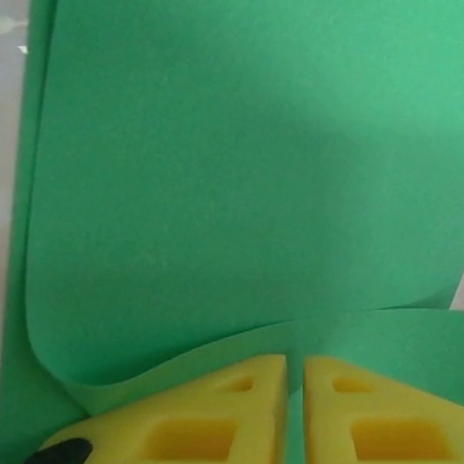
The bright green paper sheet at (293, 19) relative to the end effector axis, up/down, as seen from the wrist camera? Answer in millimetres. up by 58
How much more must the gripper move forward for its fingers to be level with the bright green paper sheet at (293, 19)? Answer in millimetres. 5
